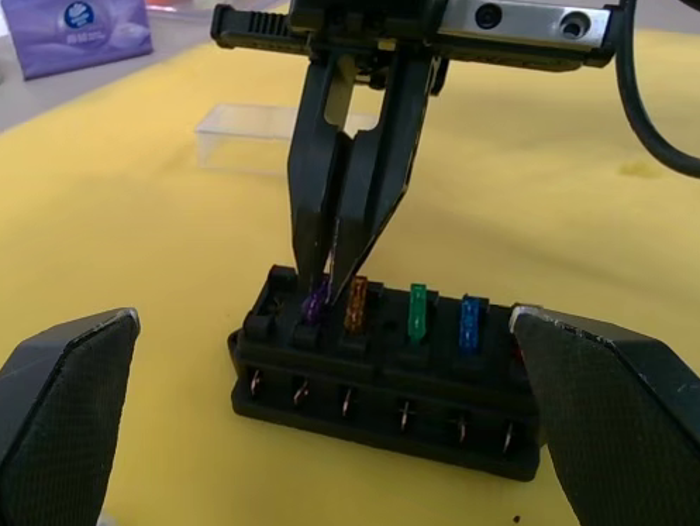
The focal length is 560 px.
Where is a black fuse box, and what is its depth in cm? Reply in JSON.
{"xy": [437, 401], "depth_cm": 16.1}
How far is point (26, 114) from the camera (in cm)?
41.5
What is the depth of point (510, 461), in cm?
15.9
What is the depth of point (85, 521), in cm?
7.6
